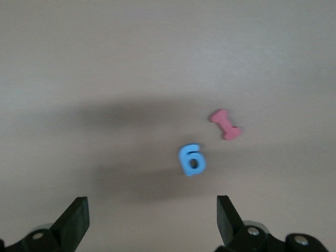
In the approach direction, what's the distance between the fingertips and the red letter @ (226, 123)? 0.064 metres forward.
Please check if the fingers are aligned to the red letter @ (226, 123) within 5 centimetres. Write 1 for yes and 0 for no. 0
